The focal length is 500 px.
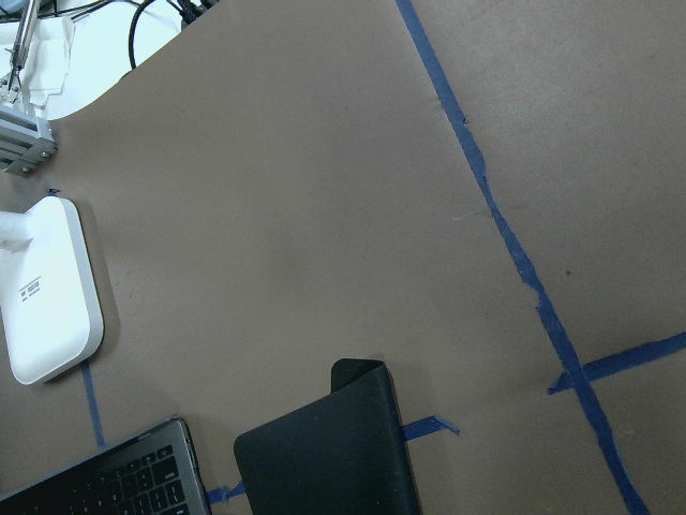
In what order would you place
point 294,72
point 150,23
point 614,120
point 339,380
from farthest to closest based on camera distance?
1. point 150,23
2. point 294,72
3. point 339,380
4. point 614,120

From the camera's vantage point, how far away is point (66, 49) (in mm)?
699

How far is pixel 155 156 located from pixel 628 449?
43.3 cm

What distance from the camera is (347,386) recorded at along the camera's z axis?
34.2 centimetres

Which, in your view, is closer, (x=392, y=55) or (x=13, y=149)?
(x=392, y=55)

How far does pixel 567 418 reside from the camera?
0.290 metres

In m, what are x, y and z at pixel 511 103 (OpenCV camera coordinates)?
(0.110, -0.100, 0.327)

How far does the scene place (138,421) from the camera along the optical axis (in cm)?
43.2

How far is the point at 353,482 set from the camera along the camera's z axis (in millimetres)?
331

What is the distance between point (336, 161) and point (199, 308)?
0.555ft

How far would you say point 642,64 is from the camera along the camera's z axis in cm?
29.6

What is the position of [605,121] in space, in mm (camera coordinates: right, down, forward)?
(159, -82, 301)

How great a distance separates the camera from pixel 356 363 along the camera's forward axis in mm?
350

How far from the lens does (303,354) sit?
370 millimetres

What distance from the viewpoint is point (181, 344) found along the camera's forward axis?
16.62 inches

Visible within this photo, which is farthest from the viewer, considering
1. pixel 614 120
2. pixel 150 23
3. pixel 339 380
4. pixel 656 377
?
pixel 150 23

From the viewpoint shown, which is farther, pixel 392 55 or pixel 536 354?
pixel 392 55

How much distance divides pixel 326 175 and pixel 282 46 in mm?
124

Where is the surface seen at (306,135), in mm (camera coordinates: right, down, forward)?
(-30, -96, 394)

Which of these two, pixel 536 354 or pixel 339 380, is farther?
pixel 339 380

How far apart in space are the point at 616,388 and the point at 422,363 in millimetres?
114

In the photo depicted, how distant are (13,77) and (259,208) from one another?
1.858 ft

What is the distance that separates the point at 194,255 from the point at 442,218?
0.218m
